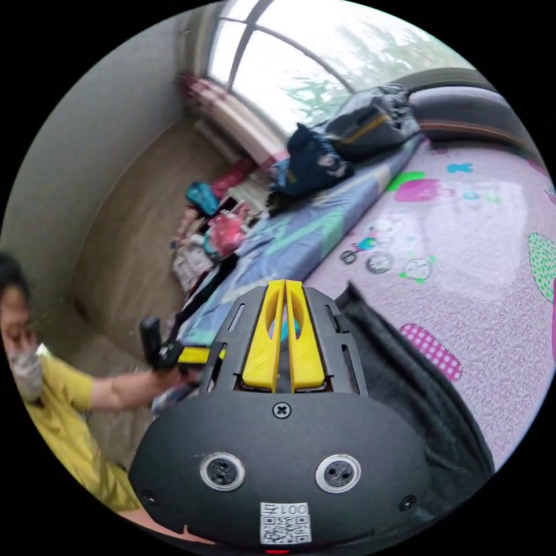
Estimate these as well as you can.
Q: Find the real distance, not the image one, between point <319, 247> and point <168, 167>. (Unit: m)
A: 3.08 meters
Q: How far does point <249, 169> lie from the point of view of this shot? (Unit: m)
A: 1.93 meters
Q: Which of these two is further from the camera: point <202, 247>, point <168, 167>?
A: point <168, 167>
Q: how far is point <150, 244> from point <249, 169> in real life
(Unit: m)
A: 1.98 meters
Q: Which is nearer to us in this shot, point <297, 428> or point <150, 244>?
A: point <297, 428>
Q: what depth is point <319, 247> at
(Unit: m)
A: 0.39 meters
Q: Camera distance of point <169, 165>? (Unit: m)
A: 1.91 meters
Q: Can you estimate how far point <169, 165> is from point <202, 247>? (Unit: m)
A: 1.99 meters
